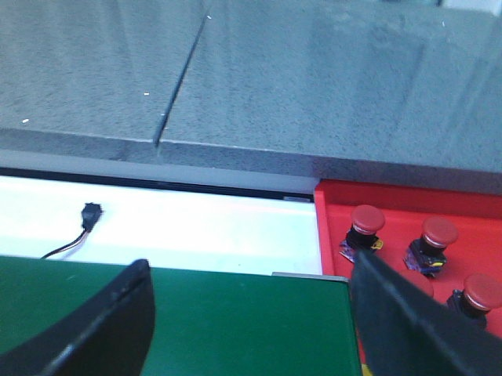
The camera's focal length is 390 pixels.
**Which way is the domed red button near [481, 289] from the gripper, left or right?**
Right.

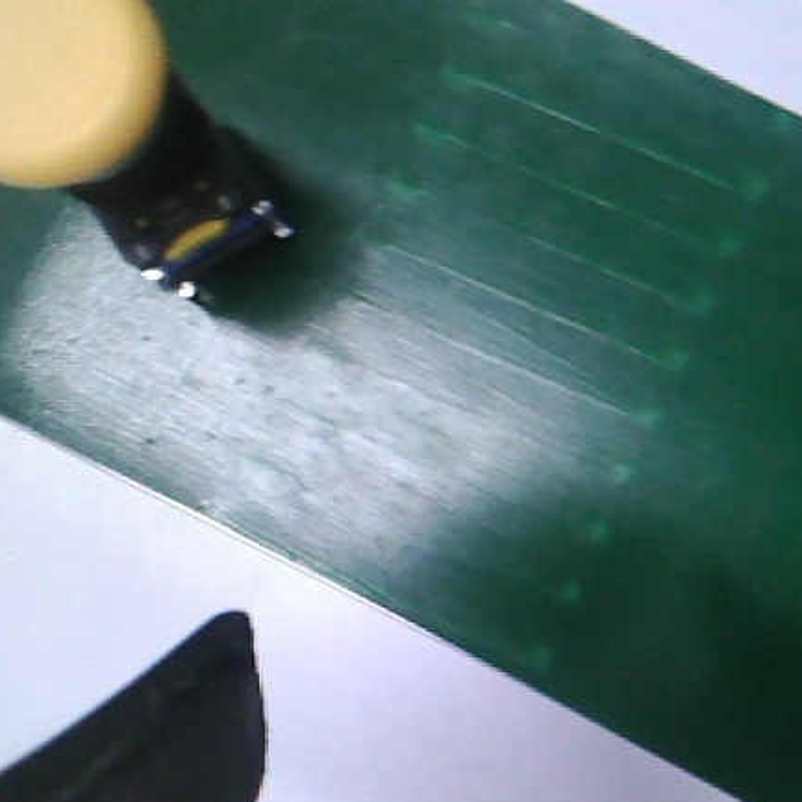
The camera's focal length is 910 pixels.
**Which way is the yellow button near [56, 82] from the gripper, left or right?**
Left.

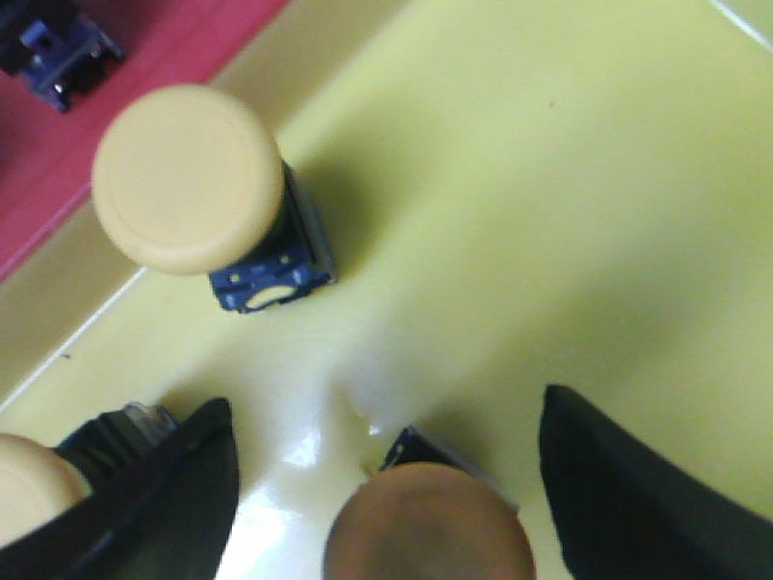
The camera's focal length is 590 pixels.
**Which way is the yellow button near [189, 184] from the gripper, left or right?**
Left.

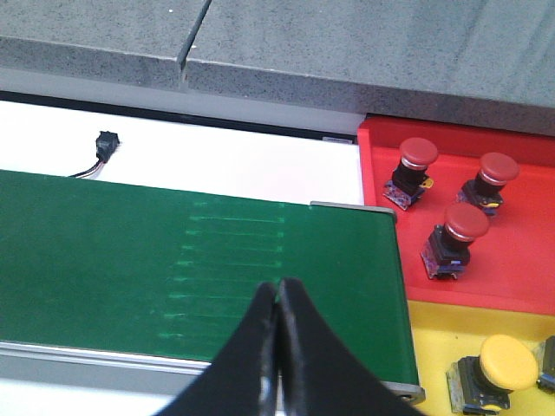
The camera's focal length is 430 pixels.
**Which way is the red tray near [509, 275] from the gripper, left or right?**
Right.

